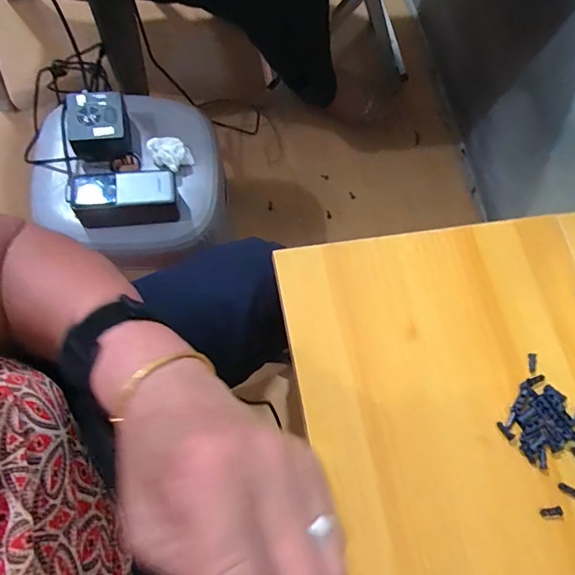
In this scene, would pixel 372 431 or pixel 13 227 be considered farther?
pixel 372 431

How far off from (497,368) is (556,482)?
0.320 feet

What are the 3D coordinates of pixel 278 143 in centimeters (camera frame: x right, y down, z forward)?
(-1.9, -31.6, 96.6)

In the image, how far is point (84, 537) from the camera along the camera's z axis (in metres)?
0.245

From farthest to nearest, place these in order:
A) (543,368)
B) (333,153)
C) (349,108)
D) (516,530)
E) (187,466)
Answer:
(349,108)
(333,153)
(543,368)
(516,530)
(187,466)

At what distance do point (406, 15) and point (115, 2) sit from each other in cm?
88.9

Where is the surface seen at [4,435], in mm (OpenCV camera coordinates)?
(-138, 72, 216)

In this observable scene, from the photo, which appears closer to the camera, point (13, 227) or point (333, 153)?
point (13, 227)

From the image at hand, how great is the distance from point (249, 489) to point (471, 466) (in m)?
0.280

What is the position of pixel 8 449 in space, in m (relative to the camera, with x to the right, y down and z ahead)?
(-0.135, 0.078, 0.213)

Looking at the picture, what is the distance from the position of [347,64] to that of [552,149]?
1.819ft

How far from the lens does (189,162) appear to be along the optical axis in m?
0.614

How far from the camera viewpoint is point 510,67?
1193 mm

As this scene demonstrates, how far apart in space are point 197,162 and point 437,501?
20.18 inches

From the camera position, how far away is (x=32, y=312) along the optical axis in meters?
0.258

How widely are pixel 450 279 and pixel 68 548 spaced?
33.8 cm

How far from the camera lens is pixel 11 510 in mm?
204

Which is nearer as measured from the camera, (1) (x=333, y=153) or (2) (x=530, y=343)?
(2) (x=530, y=343)

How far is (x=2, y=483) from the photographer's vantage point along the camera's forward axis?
0.207 metres

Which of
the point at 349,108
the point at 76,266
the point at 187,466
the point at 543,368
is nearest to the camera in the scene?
the point at 187,466

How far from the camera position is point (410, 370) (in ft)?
1.224

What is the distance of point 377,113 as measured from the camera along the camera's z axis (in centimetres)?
105.5

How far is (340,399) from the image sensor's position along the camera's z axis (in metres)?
0.355
